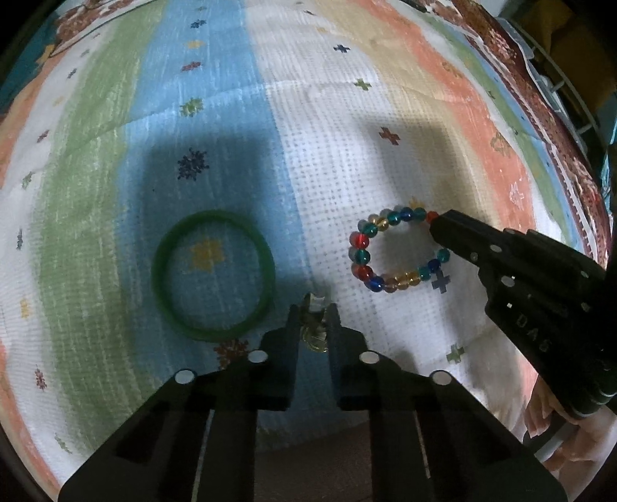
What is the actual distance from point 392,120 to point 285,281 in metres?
0.154

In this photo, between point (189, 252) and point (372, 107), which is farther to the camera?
point (372, 107)

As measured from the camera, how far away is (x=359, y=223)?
0.468 feet

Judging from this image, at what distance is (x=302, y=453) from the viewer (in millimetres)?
111

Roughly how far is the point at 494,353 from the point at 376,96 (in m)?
0.243

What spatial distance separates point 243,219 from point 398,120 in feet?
0.491

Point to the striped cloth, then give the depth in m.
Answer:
(339, 128), 0.151 m

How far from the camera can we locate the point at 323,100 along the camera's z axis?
0.153 m

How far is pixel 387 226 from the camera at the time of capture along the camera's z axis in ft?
0.475

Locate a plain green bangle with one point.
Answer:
(158, 270)

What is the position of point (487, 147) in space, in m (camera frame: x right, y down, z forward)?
(0.201, -0.124, 0.198)

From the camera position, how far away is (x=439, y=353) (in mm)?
140

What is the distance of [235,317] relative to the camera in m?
0.121

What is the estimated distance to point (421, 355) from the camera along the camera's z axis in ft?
0.451

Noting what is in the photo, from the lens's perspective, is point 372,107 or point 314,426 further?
point 372,107

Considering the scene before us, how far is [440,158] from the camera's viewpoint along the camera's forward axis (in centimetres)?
16.9

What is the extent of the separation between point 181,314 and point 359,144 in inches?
6.18

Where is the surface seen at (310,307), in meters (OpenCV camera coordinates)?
(-0.001, 0.026, 0.118)

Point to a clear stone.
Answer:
(314, 328)
